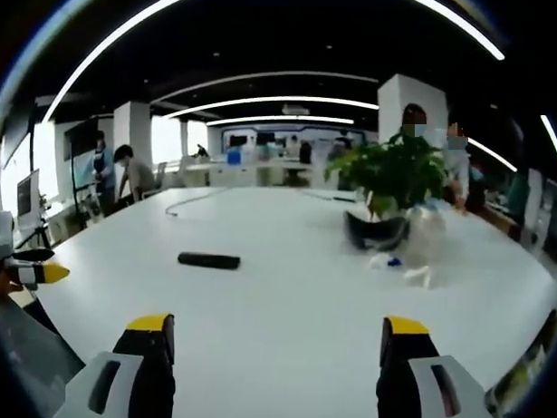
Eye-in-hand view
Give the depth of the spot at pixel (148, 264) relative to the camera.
Looks like 37.1 centimeters.
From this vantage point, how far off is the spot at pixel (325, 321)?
The camera is 24.7 centimeters from the spot at pixel (325, 321).
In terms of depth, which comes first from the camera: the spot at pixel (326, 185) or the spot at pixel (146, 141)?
Pretty sure it's the spot at pixel (326, 185).
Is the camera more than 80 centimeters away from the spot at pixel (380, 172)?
No.
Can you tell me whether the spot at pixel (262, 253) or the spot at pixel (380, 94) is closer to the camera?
I'd say the spot at pixel (262, 253).
